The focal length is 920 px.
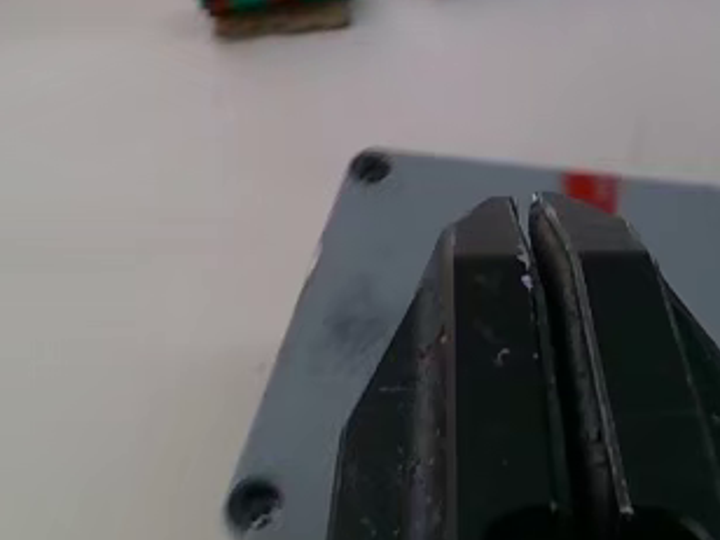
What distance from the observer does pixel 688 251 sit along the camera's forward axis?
14.4cm

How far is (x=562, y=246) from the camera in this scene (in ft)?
0.257

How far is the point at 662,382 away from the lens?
0.213 feet

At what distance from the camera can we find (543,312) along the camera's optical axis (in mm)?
73

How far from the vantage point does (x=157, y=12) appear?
294 millimetres

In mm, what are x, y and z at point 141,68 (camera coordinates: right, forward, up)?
(-66, 280, 61)

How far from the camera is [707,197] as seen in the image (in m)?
0.151

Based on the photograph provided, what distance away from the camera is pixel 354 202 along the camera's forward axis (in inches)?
6.34

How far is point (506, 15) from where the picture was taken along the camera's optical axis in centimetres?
26.9

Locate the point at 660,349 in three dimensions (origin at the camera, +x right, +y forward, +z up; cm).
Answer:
(2.2, 6.7, -0.6)

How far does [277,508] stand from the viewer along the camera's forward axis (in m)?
0.137

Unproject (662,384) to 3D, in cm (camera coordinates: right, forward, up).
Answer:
(2.1, 6.5, -0.8)
